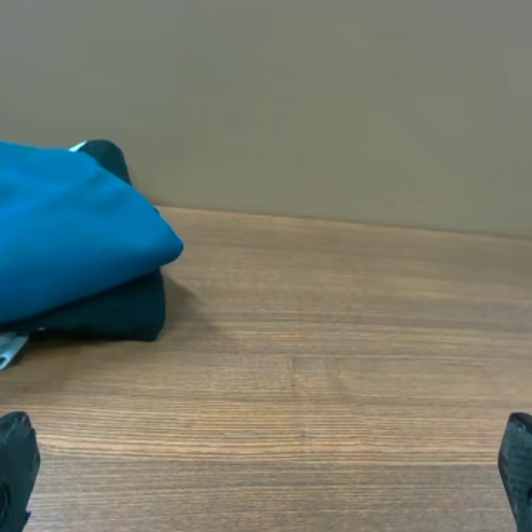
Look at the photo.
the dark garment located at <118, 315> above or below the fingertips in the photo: above
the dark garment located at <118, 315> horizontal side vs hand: left
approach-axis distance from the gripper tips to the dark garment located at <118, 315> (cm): 23.1
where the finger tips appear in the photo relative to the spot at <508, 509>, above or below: above
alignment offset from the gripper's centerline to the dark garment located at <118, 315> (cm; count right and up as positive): [-11.4, -11.6]
